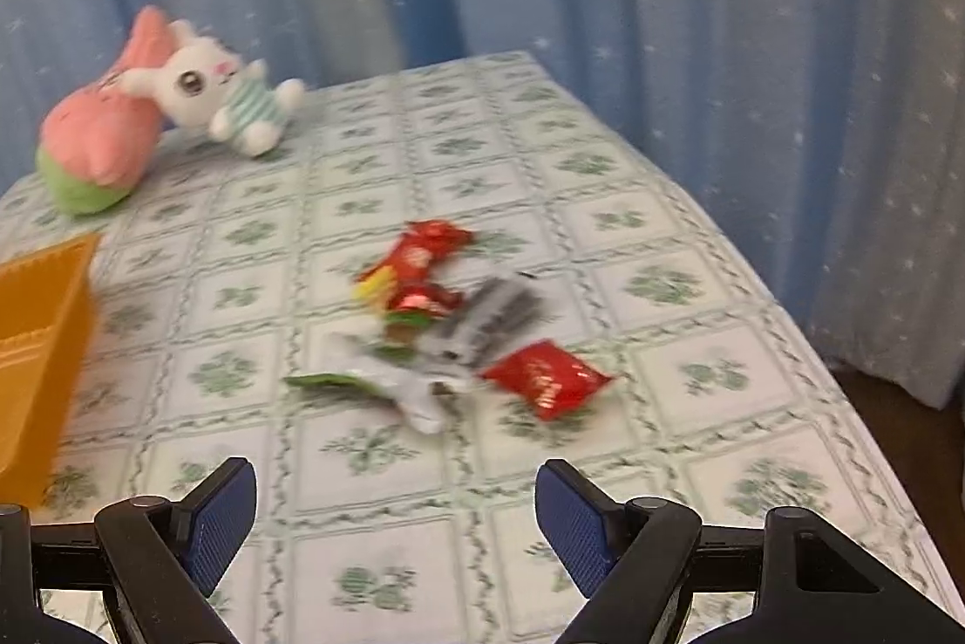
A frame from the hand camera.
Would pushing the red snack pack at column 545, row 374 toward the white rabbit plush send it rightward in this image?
no

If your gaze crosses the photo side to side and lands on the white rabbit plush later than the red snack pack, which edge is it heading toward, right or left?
left

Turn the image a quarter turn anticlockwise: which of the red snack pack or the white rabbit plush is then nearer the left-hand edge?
the white rabbit plush

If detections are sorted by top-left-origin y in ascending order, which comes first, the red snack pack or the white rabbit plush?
the white rabbit plush

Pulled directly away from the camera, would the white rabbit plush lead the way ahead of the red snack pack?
yes

